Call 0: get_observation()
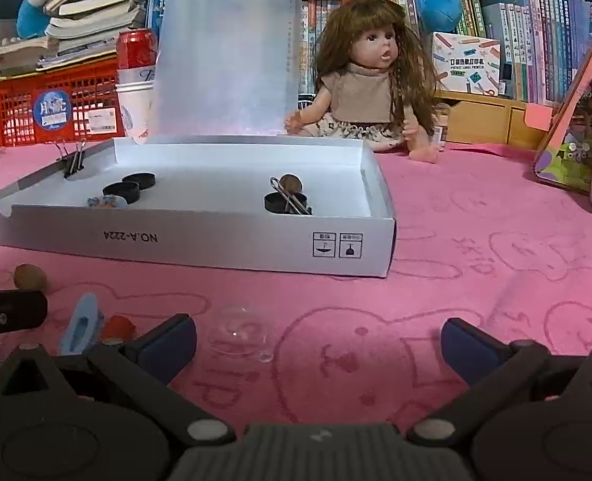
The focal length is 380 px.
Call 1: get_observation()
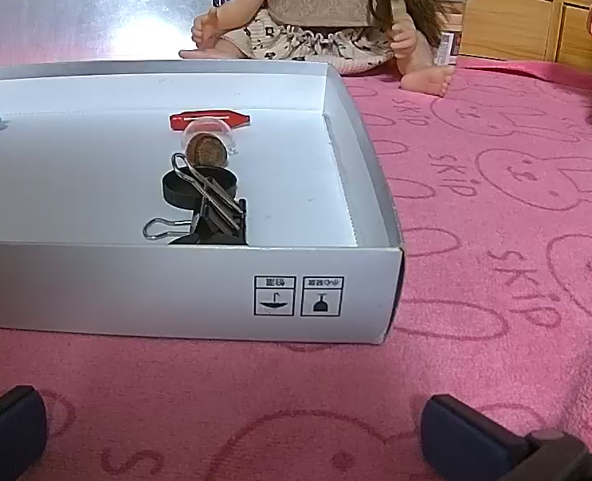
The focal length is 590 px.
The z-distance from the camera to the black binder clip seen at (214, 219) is 23.2 cm.
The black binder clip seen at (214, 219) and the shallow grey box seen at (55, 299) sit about 7.7 cm from each other.
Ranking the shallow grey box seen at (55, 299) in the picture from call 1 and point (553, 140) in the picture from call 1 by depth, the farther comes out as point (553, 140) in the picture from call 1.
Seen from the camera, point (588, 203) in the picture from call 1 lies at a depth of 30.0 cm.
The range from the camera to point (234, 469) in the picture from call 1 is 14.5 cm.
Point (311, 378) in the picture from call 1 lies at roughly 17.6 cm from the camera.
